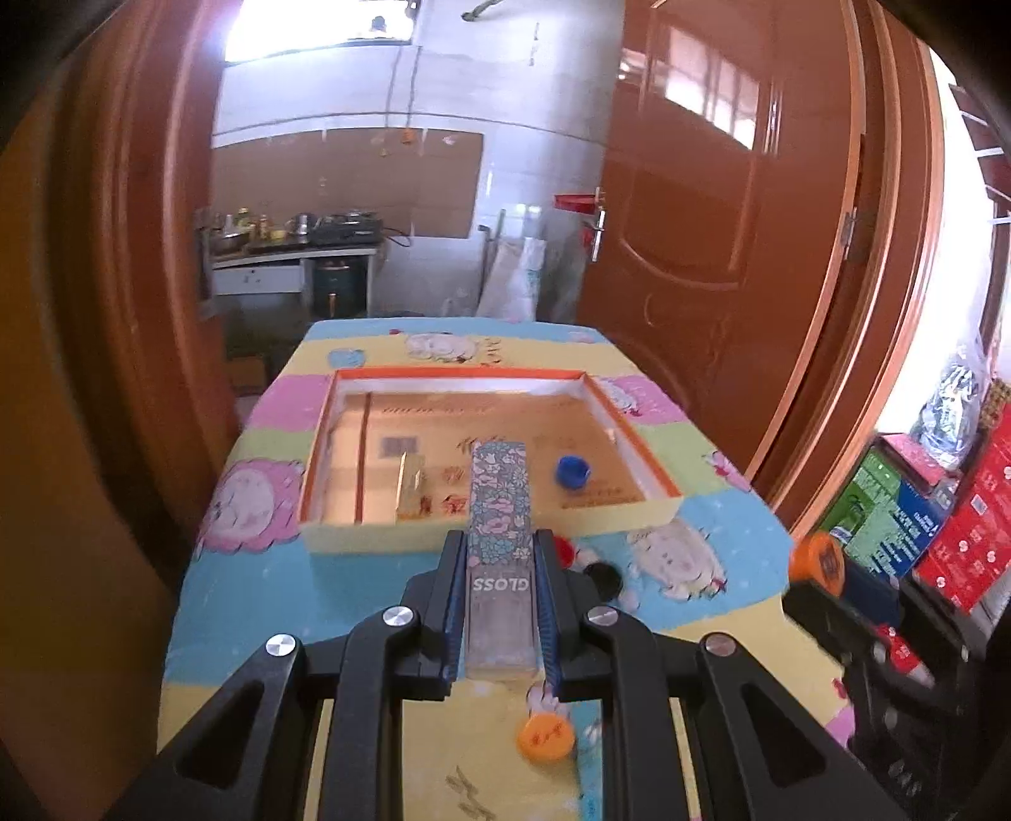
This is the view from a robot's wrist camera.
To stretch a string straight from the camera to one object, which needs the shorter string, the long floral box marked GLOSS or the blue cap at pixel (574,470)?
the long floral box marked GLOSS
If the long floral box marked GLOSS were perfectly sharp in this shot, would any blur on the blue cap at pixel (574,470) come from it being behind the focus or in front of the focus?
behind the focus
